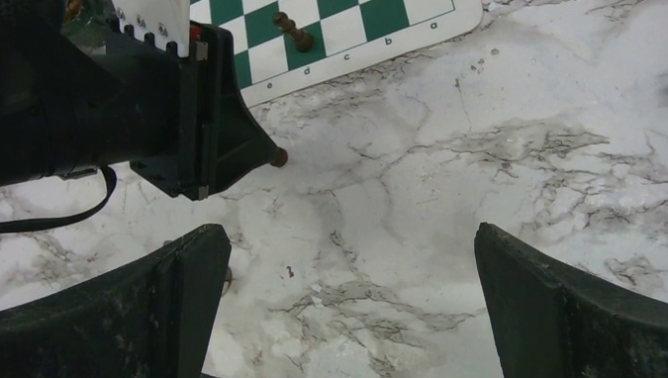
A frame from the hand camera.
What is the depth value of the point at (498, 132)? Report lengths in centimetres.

30.0 cm

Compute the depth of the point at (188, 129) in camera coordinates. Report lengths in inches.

9.2 in

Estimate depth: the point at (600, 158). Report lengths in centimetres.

27.0 cm

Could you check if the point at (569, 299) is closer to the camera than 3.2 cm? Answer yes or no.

no

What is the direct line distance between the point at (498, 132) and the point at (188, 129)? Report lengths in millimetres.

206 mm

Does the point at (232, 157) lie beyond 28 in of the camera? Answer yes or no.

no

